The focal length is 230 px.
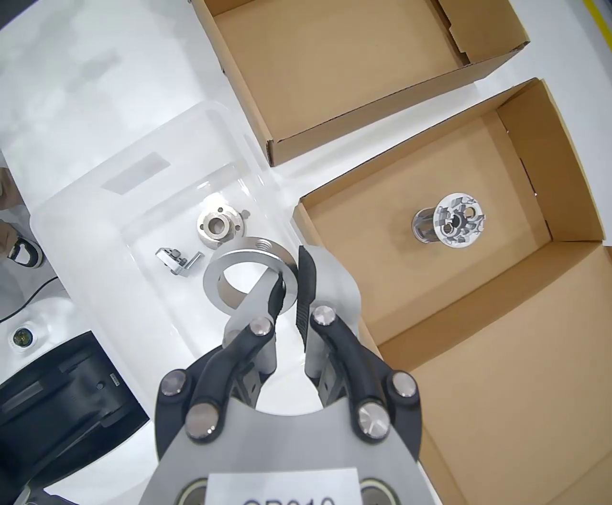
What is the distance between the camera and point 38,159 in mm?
271

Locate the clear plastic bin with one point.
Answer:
(87,200)

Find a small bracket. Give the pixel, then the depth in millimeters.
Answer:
(178,258), 278 millimeters

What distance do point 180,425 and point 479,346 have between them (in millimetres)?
294

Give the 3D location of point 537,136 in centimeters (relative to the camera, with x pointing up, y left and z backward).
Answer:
(13.8, -30.0, -26.2)

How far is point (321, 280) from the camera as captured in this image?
0.323 feet

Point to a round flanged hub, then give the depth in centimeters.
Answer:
[218, 225], 28.6 centimeters

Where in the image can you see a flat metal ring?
(228, 268)

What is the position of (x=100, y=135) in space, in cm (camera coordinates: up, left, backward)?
(13.9, 24.2, -27.6)

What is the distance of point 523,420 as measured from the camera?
22.8 cm

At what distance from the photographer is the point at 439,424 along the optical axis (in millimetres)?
226

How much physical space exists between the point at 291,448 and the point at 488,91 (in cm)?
47.2

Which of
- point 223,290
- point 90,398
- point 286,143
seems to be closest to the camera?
point 223,290

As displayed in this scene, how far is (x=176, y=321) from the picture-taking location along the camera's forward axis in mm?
289

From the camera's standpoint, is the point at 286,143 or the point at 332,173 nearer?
the point at 286,143

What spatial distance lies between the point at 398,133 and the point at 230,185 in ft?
0.756

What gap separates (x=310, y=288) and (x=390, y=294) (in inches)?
9.33

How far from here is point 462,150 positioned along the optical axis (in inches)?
11.93

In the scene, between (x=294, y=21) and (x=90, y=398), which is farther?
(x=90, y=398)

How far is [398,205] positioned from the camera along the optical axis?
11.85 inches

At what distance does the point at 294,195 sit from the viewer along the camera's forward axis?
29.2cm
